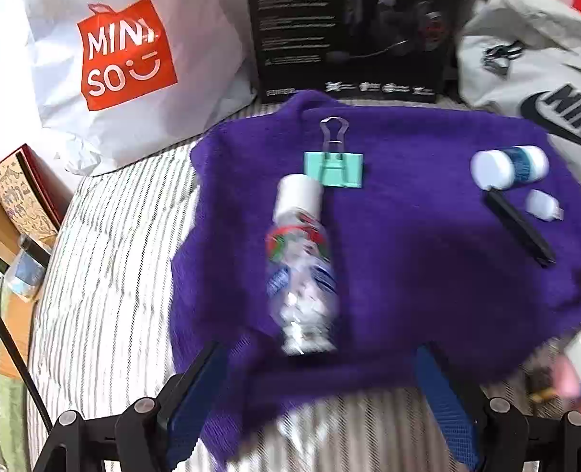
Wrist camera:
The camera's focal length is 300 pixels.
- the spot at x=125, y=70 z-depth (mm): 176
- the teal binder clip at x=335, y=168 z-depth (mm): 218
- the black headset box at x=351, y=17 z-depth (mm): 222
- the black slim stick at x=520, y=228 z-depth (mm): 172
- the purple towel at x=422, y=242 z-depth (mm): 191
- the small white USB plug at x=544, y=206 z-depth (mm): 180
- further back: the white Miniso bag at x=126, y=50 or the spot at x=70, y=264: spot at x=70, y=264
- depth reading for the spot at x=446, y=167 (mm): 230
